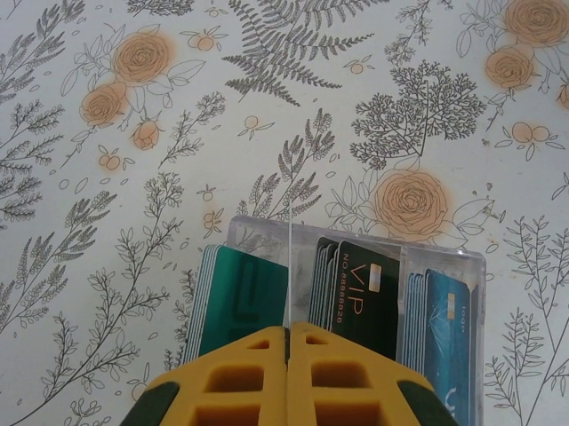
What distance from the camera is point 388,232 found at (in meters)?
0.190

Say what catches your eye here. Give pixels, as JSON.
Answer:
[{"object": "clear box", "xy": [445, 257]}]

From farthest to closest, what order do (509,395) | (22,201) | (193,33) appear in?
1. (193,33)
2. (22,201)
3. (509,395)

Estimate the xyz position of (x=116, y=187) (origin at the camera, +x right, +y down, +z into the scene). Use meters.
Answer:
(-0.099, -0.015, 0.208)

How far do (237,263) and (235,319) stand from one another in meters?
0.019

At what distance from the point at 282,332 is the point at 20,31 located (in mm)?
288

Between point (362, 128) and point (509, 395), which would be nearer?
point (509, 395)

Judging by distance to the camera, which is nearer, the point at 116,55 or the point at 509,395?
the point at 509,395

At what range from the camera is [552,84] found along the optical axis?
0.204 meters

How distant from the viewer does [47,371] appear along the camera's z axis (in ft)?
0.606

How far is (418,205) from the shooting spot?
19.2 cm

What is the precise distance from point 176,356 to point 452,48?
0.242 m

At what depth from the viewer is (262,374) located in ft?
0.226

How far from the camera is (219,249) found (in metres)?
0.115

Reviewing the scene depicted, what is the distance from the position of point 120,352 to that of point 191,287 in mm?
50

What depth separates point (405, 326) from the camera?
13.1 centimetres

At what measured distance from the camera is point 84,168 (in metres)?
0.213

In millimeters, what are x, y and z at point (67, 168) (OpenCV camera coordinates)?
(-132, -28, 214)
